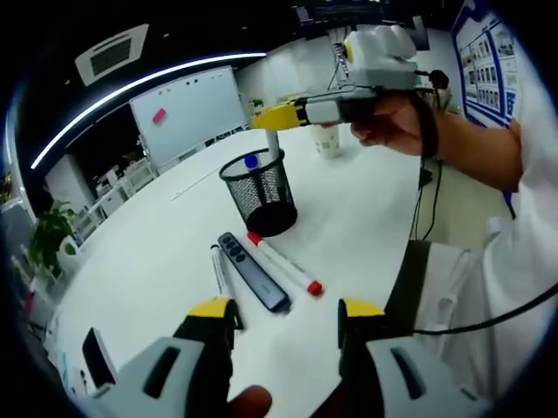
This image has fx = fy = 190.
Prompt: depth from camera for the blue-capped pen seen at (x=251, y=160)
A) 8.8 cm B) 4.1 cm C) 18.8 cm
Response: C) 18.8 cm

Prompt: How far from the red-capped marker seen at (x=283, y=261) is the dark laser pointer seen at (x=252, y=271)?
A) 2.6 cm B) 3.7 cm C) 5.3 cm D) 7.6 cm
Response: B) 3.7 cm

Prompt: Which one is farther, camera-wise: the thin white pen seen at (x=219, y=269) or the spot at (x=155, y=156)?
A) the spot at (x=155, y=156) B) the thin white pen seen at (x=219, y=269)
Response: A) the spot at (x=155, y=156)

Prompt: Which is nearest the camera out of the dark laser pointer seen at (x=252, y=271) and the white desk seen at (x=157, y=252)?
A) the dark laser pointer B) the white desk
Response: A) the dark laser pointer

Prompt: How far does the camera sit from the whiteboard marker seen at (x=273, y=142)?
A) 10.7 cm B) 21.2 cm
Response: B) 21.2 cm

